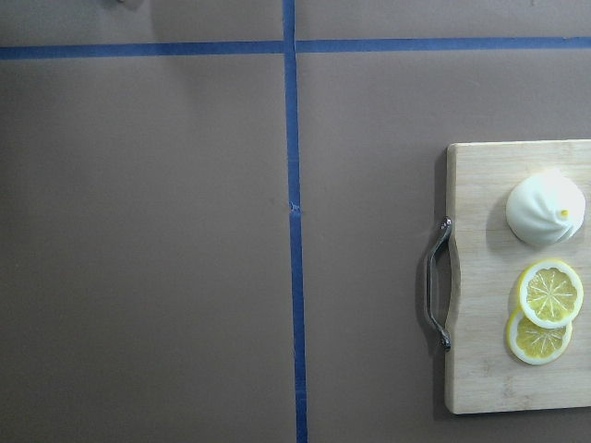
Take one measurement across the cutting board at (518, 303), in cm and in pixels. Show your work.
True size ≈ 23.5 cm
Opposite edges: (518, 142), (518, 409)
Size in the image = 409 − 142 = 267 px
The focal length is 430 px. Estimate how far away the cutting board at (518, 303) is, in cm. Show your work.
Depth = focal length × true size / size in the image = 430 × 23.5 / 267 = 37.8 cm
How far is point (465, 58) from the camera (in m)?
0.362
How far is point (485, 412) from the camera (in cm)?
38.1
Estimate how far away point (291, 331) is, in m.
0.381
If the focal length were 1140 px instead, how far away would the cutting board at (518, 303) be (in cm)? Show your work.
Depth = focal length × true size / size in the image = 1140 × 23.5 / 267 = 100.3 cm
